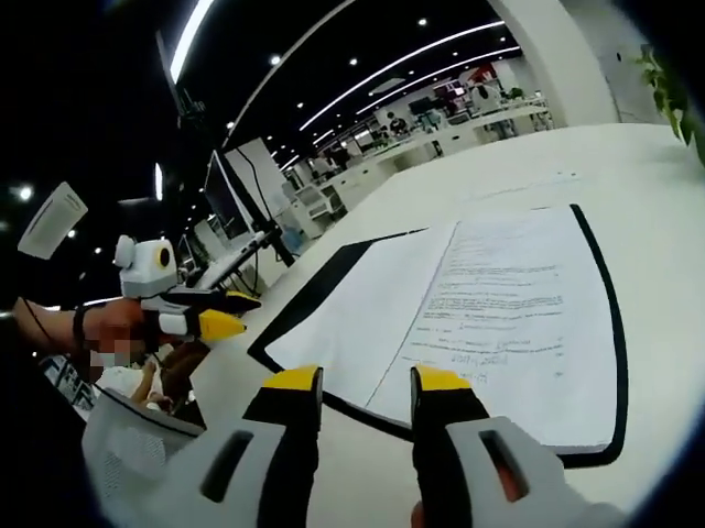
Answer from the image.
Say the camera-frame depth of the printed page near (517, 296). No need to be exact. 17 cm.
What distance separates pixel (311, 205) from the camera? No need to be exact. 337 cm.
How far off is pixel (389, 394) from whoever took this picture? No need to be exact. 17 cm.
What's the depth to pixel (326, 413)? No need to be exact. 19 cm.
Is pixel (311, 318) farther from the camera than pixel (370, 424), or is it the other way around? Pixel (311, 318).
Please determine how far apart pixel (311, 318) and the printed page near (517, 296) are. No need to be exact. 27 cm.
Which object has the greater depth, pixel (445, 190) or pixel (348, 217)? Pixel (348, 217).
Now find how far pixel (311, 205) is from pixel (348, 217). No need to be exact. 279 cm.
